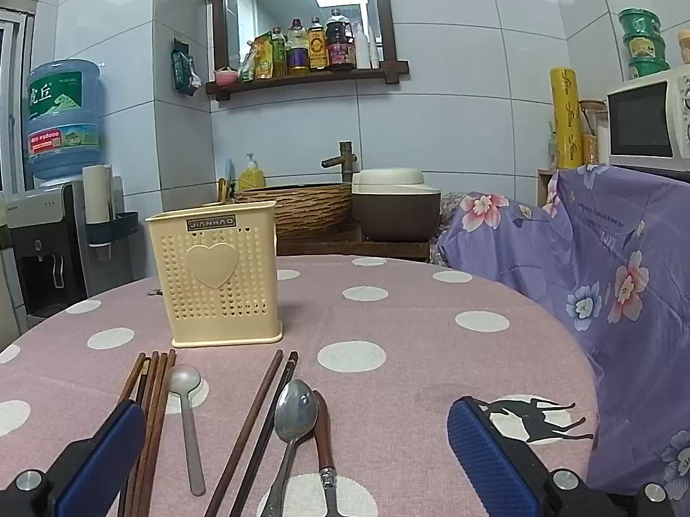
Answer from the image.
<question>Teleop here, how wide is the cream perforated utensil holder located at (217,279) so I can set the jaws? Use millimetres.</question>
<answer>I'd put it at 132 mm.</answer>
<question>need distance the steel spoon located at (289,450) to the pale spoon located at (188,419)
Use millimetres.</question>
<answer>~94 mm</answer>
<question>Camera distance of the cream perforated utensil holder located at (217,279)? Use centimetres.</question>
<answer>Approximately 40.3 cm.</answer>
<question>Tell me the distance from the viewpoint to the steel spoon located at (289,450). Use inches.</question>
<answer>Close to 9.7 in.</answer>
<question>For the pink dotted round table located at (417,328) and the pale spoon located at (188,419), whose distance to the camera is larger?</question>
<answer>Probably the pink dotted round table.</answer>
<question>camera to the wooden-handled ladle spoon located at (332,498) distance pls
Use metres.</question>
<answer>That's 0.203 m.</answer>
